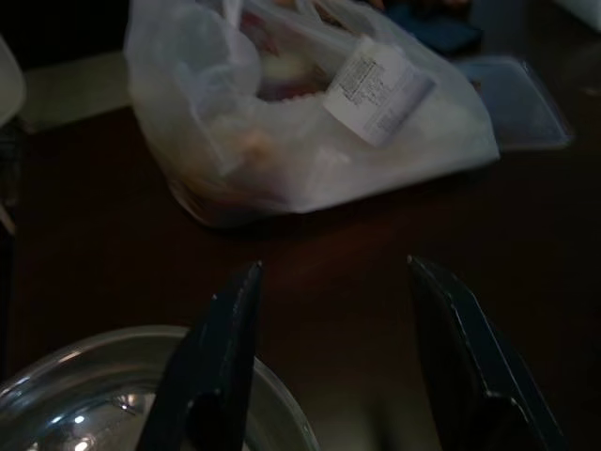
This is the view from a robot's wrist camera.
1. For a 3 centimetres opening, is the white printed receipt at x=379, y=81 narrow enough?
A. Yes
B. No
B. No
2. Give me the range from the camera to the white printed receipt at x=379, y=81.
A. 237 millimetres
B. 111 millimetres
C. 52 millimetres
A. 237 millimetres
